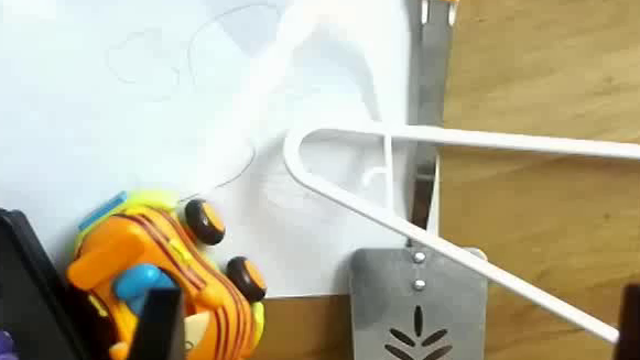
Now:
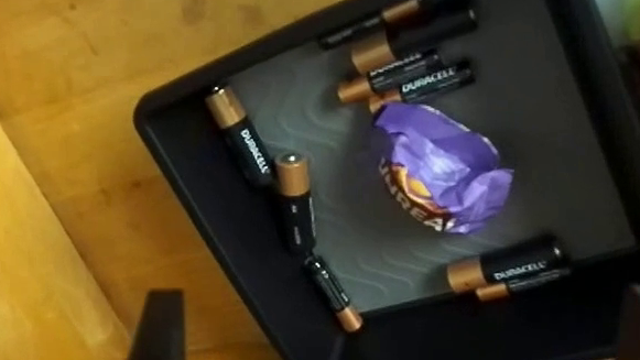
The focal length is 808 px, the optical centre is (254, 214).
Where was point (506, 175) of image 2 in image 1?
[12, 357]
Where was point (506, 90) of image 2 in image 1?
[17, 302]
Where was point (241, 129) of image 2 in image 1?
out of view
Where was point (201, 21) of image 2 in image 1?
out of view
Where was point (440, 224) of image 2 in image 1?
out of view
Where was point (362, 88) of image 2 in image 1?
out of view
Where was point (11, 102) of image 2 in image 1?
out of view
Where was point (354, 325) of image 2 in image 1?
out of view
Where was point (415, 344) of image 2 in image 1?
out of view
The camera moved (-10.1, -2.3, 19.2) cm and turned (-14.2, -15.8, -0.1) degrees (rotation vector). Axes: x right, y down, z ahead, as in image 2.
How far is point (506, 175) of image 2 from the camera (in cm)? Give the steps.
Match in image 1: (12, 357)
Lens distortion: small
Corrected for the turn = (12, 357) rotated by (14.2, 15.8, 0.1) degrees = (244, 152)
Shift in x = 244 - 506 = -262 px
Pixels from centre = 244 - 254 = -10 px
Depth = (focal length · move right - pixels from centre · move ahead) / shift = (808 · (-10.1) - (-10) · 19.2) / (-262) = (-8160.8 - (-192)) / (-262) = -7968.8 / (-262) = 30.4 cm
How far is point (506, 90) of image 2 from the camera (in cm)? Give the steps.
Match in image 1: (17, 302)
Lens distortion: small
Corrected for the turn = (17, 302) rotated by (14.2, 15.8, 0.1) degrees = (247, 100)
Shift in x = 247 - 506 = -259 px
Pixels from centre = 247 - 254 = -7 px
Depth = (focal length · move right - pixels from centre · move ahead) / shift = (808 · (-10.1) - (-7) · 19.2) / (-259) = (-8160.8 - (-134.4)) / (-259) = -8026.4 / (-259) = 31.0 cm
